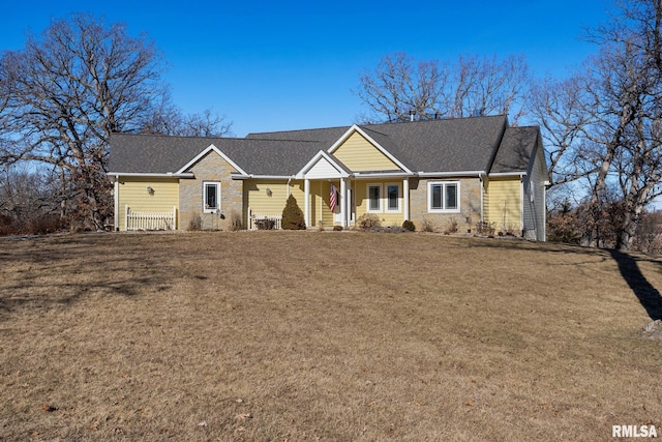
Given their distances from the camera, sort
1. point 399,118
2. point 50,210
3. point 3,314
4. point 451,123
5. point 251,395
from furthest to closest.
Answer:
point 399,118, point 50,210, point 451,123, point 3,314, point 251,395

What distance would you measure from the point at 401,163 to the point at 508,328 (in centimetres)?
1682

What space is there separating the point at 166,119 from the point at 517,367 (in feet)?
146

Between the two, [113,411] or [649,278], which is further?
[649,278]

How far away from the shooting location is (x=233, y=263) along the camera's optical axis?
51.1ft

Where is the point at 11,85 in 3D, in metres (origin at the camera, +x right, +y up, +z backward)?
(-21.22, 9.01, -36.38)

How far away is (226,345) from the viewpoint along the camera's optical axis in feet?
28.9

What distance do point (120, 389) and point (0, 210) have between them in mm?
32580

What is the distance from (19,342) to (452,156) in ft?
72.1

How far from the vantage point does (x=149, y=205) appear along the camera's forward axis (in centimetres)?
2758

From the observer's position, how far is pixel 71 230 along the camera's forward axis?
25328mm

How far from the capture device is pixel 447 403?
6746 mm

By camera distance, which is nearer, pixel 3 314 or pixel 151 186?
pixel 3 314

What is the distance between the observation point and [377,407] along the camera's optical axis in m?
6.57

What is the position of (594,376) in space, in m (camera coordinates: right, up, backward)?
(3.80, -2.24, -7.89)

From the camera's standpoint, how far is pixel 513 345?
9.35 meters

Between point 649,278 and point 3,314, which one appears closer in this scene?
point 3,314

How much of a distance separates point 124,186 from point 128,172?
2.58 ft

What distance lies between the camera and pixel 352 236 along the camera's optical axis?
22.6 meters

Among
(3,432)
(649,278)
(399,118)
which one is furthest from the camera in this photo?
(399,118)

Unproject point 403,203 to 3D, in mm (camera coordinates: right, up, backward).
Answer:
(3579, 863, -26844)

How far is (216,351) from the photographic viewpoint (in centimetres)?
851

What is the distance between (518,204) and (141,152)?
63.7 feet
